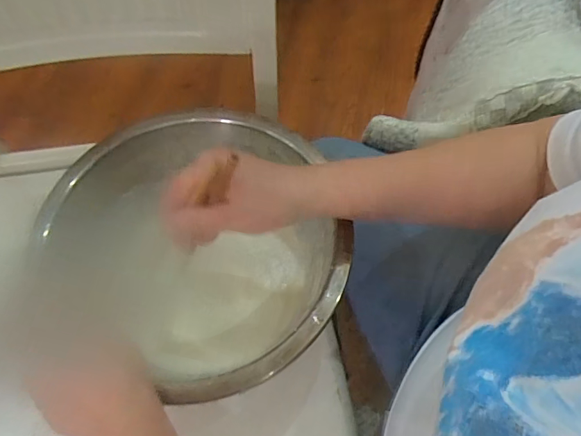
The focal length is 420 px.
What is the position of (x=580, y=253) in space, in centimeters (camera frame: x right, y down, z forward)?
(13.3, 1.6, 19.3)

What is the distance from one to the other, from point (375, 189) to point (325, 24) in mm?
890

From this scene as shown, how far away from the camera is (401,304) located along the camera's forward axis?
41.2 cm

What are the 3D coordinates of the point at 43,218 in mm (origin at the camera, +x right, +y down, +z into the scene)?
(-236, 1, 402)

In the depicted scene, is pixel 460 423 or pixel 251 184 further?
pixel 251 184

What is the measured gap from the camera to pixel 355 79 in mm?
1081

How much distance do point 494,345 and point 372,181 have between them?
0.449 ft

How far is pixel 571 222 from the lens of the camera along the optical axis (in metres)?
0.200

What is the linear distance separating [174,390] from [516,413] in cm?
21.9

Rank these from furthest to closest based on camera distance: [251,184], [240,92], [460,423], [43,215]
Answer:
[240,92]
[43,215]
[251,184]
[460,423]

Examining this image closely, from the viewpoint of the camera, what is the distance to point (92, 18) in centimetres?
41.8

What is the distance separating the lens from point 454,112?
1.488ft

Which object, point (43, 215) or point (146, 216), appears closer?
point (43, 215)

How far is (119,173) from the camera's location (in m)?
0.435

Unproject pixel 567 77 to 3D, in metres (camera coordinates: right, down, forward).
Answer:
(0.270, -0.137, 0.410)

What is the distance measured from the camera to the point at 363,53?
1.081 m

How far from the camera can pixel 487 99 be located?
0.433m

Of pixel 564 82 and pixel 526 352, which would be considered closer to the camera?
pixel 526 352

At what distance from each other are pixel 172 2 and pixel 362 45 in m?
0.767

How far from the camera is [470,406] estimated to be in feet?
0.627

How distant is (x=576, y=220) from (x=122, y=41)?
0.432 meters

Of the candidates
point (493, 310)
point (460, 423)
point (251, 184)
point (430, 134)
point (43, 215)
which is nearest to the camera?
point (460, 423)

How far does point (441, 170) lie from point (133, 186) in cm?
31.2
